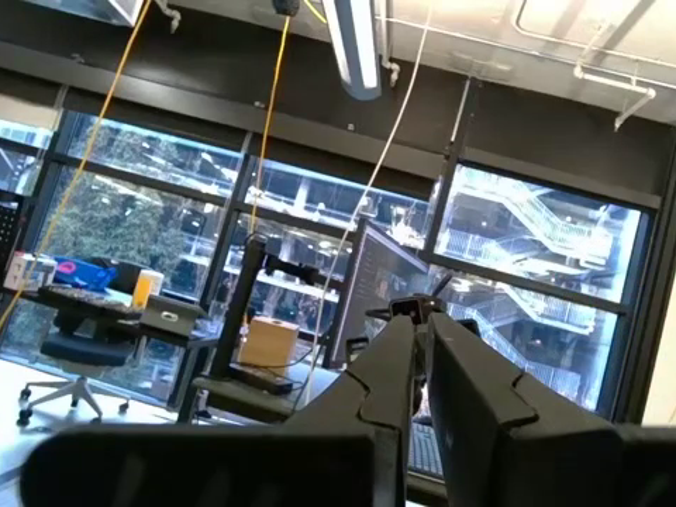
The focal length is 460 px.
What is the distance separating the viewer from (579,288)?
320.0 centimetres

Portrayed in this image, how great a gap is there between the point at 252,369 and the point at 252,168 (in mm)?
2381

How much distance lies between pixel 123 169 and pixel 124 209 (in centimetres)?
30.3

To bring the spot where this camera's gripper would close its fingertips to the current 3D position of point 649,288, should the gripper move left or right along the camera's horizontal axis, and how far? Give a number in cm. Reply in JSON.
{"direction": "right", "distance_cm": 50.1}

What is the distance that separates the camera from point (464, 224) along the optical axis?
331.5 cm

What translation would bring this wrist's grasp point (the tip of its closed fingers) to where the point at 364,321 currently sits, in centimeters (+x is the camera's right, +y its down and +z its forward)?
(5.0, 15.8, 107.9)

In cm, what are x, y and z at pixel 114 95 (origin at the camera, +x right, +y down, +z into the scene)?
(-163.8, -116.9, 351.5)

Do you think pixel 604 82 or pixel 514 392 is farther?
pixel 604 82

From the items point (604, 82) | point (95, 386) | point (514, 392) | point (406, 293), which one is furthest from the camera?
point (95, 386)

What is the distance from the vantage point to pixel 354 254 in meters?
1.109

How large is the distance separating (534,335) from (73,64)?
395.0 centimetres

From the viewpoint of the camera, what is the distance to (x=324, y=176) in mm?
3428

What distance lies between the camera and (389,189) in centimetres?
338.1

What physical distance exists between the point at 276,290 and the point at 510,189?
2375 mm

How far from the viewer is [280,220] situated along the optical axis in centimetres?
345.1

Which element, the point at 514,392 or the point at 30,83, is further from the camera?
the point at 30,83

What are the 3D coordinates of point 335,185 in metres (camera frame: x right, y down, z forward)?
(-0.008, -0.507, 3.424)

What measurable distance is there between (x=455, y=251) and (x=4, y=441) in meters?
2.869

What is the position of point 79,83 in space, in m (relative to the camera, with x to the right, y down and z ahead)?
(-1.890, -1.247, 3.520)

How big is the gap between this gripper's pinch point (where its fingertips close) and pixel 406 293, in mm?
1358

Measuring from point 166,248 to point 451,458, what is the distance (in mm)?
3672

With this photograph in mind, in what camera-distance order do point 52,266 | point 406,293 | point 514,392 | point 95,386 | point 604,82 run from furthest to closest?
point 95,386 → point 604,82 → point 52,266 → point 406,293 → point 514,392

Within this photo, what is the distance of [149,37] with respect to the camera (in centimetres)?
353.7

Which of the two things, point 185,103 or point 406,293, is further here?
point 185,103

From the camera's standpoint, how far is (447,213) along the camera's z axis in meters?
3.333

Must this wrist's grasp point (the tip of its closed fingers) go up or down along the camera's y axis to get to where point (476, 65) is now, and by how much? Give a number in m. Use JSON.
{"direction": "up", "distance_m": 1.325}

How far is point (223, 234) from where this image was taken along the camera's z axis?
3.471 m
